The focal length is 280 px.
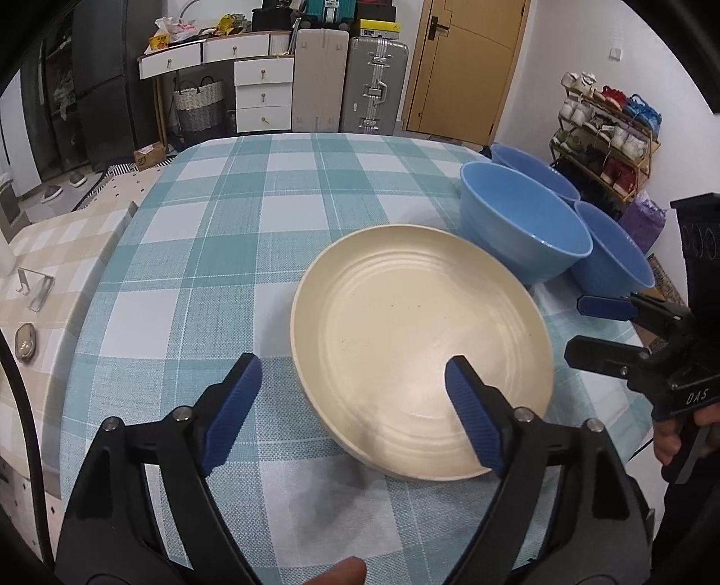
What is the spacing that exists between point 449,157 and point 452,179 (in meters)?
0.146

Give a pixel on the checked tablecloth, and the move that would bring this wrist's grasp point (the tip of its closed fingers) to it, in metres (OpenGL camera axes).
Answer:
(252, 234), offset (-0.124, 0.093, -0.194)

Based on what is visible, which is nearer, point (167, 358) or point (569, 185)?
point (167, 358)

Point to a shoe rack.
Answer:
(603, 135)

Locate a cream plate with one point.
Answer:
(419, 346)

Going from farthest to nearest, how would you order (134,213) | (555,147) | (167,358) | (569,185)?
(555,147) → (134,213) → (569,185) → (167,358)

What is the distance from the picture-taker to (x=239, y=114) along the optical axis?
153.4 centimetres

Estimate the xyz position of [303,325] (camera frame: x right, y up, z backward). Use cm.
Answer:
(-3.7, -3.4, -20.7)

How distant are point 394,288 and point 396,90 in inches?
75.73

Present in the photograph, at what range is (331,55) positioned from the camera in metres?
1.356

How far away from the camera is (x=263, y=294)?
0.265 m

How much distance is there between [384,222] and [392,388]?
236 mm

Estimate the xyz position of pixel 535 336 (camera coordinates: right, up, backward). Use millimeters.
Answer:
(174, -53, -218)

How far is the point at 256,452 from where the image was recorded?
0.542 ft

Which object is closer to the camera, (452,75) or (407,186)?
(407,186)

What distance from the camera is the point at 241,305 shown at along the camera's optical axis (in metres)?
0.252

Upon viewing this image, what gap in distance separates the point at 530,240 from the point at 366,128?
193.6 cm

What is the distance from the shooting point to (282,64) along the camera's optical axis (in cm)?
133.0

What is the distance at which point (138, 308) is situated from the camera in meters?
0.227

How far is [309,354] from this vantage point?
204 mm
